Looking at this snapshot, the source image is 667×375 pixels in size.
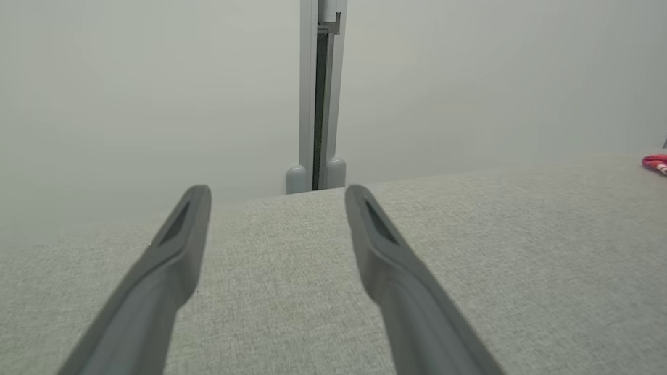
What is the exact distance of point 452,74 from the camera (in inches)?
27.25

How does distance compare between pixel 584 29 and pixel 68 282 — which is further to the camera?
pixel 584 29

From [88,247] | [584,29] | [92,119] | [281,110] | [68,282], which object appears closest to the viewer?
[68,282]

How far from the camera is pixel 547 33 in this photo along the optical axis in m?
0.724

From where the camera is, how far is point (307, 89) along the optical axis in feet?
1.970

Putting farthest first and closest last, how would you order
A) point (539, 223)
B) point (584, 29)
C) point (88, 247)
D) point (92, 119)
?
point (584, 29) > point (92, 119) > point (539, 223) > point (88, 247)

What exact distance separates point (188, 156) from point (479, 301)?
494mm

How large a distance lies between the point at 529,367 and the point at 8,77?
63.1 centimetres

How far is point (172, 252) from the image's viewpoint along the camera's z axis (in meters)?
0.075

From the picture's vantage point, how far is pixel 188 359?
0.526 feet

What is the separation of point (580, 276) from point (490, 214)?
81 millimetres

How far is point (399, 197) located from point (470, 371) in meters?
0.270

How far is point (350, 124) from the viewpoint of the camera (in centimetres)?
66.8

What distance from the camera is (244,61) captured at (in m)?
0.536

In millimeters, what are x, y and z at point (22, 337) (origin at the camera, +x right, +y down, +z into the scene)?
(-167, 81, 163)

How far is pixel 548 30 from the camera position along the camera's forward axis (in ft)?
2.370

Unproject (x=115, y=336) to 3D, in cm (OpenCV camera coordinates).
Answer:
(-3.9, 2.7, 5.8)

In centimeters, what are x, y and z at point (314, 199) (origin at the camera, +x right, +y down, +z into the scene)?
(-1.7, 1.1, 31.9)

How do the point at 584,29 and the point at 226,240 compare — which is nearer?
the point at 226,240

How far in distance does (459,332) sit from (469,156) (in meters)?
0.790

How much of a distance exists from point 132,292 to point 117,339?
1.1cm

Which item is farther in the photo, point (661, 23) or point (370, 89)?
point (661, 23)

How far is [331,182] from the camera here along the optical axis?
2.298 ft
